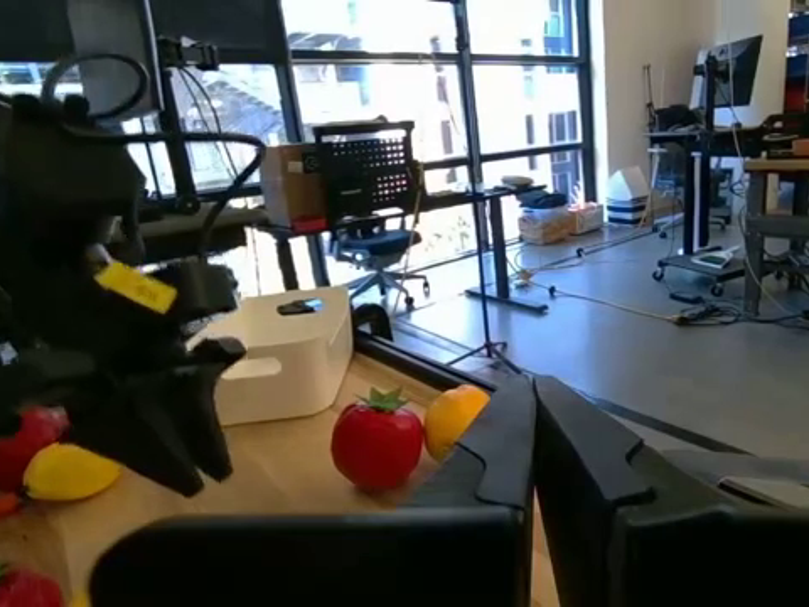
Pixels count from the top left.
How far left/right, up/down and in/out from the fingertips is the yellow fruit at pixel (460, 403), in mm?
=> 31 millimetres left, 162 millimetres down, 270 millimetres forward.
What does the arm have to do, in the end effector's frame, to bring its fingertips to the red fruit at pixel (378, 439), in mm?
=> 88 millimetres left, 168 millimetres down, 231 millimetres forward.
